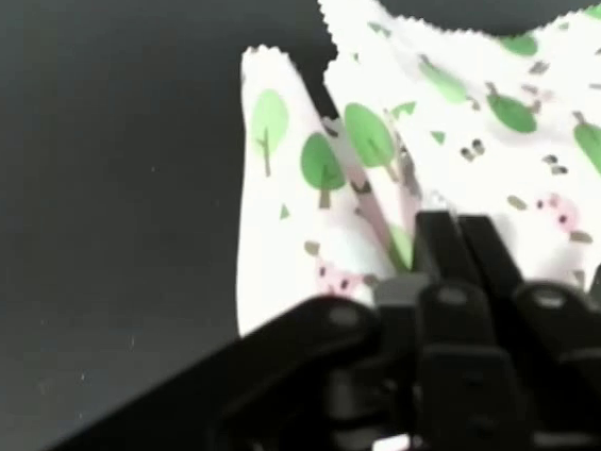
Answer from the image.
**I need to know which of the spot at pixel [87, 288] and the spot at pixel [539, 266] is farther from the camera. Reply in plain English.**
Of the spot at pixel [87, 288] and the spot at pixel [539, 266], the more remote from the camera is the spot at pixel [87, 288].

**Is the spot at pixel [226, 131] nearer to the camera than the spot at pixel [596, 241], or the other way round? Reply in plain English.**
Weighing the spot at pixel [596, 241] against the spot at pixel [226, 131] for camera distance, the nearer is the spot at pixel [596, 241].

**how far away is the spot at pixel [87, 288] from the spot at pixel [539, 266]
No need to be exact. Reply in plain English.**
The direct distance between the spot at pixel [539, 266] and the spot at pixel [87, 288] works out to 218 millimetres.

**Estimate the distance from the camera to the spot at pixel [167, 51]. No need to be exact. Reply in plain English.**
From where the picture was taken, the spot at pixel [167, 51] is about 294 millimetres away.

